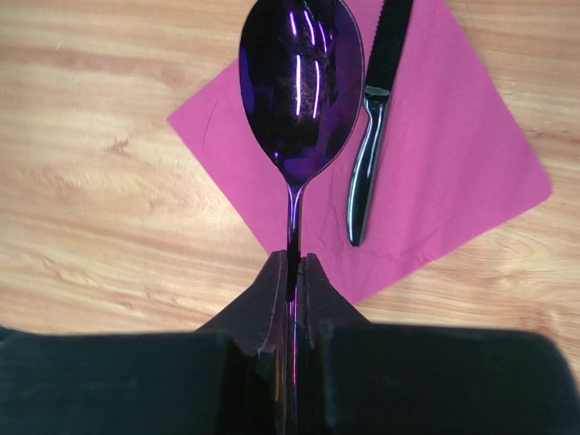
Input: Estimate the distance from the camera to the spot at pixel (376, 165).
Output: 10.8 inches
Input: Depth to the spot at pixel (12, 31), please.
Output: 11.9 inches
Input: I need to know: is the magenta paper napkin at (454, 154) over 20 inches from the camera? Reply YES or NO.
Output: NO
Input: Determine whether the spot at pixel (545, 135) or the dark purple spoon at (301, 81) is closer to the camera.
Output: the dark purple spoon at (301, 81)
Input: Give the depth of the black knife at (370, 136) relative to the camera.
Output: 10.6 inches
